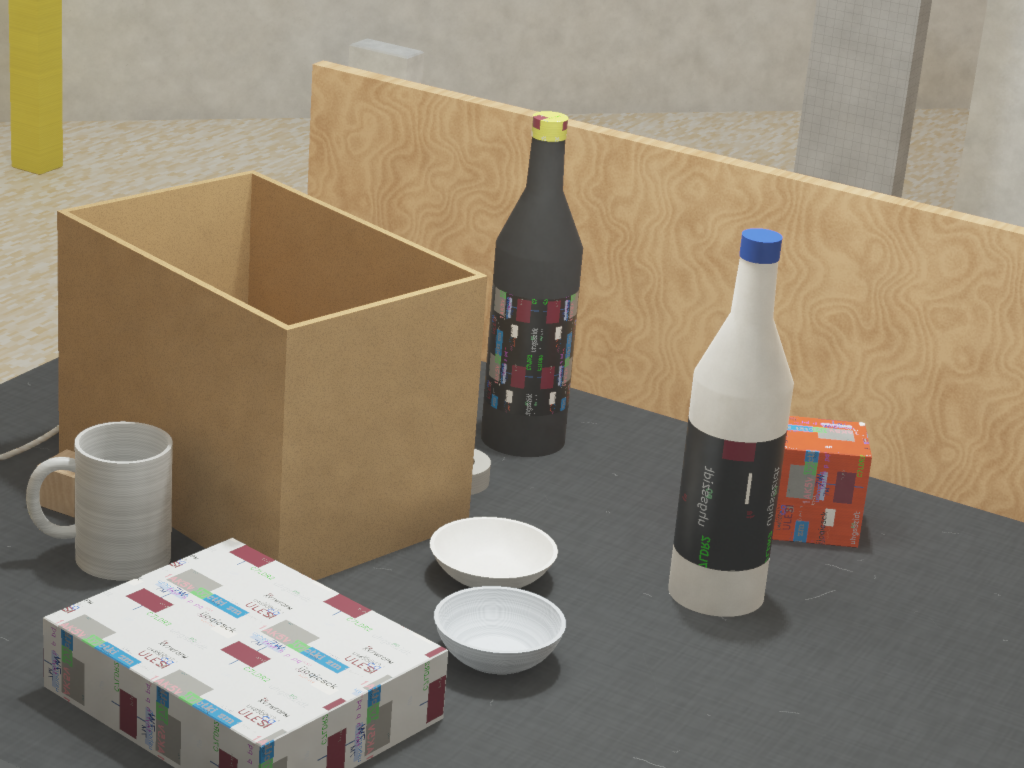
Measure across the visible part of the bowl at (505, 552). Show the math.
Actual size ≈ 9.8 cm
Endpoints: (432, 551), (556, 554)
Size in pixels = √((556 − 432)² + (554 − 551)²) = 124 px
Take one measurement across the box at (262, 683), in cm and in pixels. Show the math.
Actual size ≈ 23.6 cm
Endpoints: (95, 596), (388, 748)
Size in pixels = √((388 − 95)² + (748 − 596)²) = 330 px
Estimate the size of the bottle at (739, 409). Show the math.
Actual size ≈ 30.7 cm
Endpoints: (714, 615), (762, 229)
Size in pixels = √((762 − 714)² + (615 − 229)²) = 389 px
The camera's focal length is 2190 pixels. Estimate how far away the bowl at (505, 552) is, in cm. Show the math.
Depth = focal length × actual size ÷ size in pixels = 2190 × 9.8 ÷ 124 = 173.1 cm
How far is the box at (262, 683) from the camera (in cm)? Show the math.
Depth = focal length × actual size ÷ size in pixels = 2190 × 23.6 ÷ 330 = 156.6 cm
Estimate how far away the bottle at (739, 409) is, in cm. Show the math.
Depth = focal length × actual size ÷ size in pixels = 2190 × 30.7 ÷ 389 = 172.8 cm
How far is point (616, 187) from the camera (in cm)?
219.2
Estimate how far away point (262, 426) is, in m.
1.644
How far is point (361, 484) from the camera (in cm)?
170.5
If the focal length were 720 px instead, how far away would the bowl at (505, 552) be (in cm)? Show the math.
Depth = focal length × actual size ÷ size in pixels = 720 × 9.8 ÷ 124 = 56.9 cm
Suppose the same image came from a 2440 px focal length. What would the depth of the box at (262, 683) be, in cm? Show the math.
Depth = focal length × actual size ÷ size in pixels = 2440 × 23.6 ÷ 330 = 174.5 cm
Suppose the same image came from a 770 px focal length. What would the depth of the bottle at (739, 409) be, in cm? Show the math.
Depth = focal length × actual size ÷ size in pixels = 770 × 30.7 ÷ 389 = 60.8 cm
